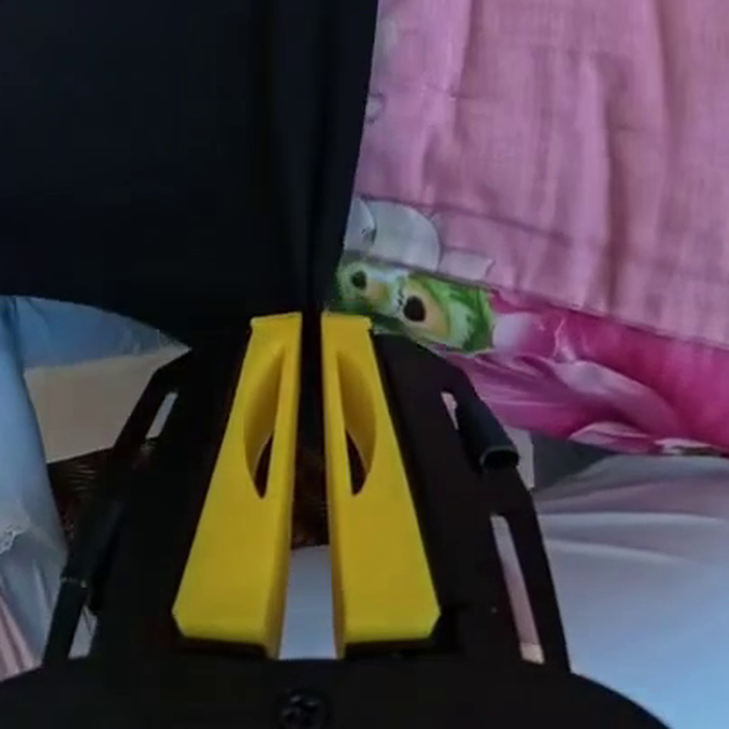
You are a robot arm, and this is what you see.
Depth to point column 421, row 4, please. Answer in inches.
The camera is 5.7 in from point column 421, row 4.
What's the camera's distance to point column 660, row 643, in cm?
Depth: 13.8 cm.
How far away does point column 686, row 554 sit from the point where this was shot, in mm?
Roughly 155 mm.
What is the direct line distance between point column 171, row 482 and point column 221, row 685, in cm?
~3.6 cm
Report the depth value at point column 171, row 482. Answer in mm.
It's 76 mm away.
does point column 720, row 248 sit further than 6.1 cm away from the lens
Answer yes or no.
yes
